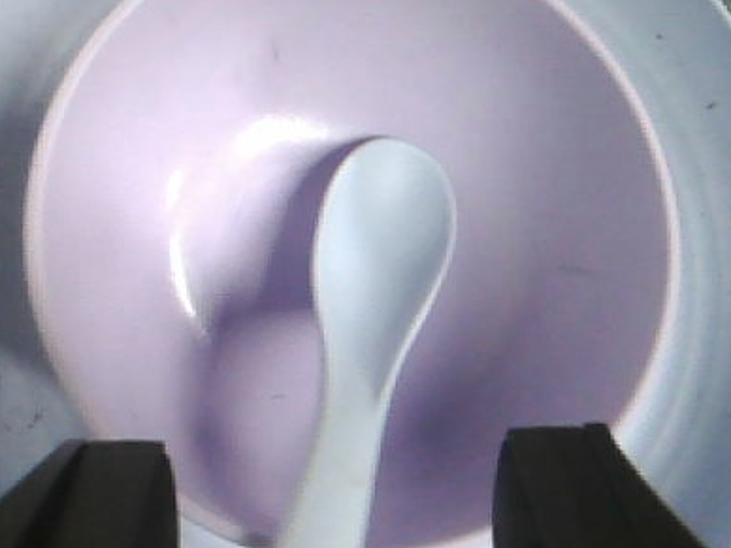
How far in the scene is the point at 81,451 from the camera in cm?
10.5

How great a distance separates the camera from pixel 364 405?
187mm

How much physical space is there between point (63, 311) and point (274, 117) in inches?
3.36

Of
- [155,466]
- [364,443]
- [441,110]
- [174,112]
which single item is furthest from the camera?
[441,110]

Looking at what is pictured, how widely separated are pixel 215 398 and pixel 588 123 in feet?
0.352

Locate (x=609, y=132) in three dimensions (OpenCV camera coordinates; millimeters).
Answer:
(55, -32, 211)

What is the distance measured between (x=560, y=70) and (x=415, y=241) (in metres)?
0.057

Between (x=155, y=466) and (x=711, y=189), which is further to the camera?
(x=711, y=189)

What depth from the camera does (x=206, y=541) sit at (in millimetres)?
221

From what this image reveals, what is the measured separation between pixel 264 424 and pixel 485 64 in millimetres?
101

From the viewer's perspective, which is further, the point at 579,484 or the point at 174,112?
the point at 174,112

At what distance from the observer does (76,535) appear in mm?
90

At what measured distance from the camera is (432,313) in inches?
9.38

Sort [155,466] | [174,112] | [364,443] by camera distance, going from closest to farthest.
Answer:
[155,466], [364,443], [174,112]

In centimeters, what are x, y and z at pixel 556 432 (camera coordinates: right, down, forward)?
(2.3, 1.9, 11.5)

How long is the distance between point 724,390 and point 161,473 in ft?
0.600

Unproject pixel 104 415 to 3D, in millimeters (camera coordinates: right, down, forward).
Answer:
(-50, 27, 177)

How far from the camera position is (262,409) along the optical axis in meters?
0.224

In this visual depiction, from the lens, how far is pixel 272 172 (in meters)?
0.244

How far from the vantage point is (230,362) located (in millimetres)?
226

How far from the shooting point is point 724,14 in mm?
259

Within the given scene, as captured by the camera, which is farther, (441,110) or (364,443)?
(441,110)

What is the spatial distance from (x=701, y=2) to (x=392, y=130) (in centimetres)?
9.4
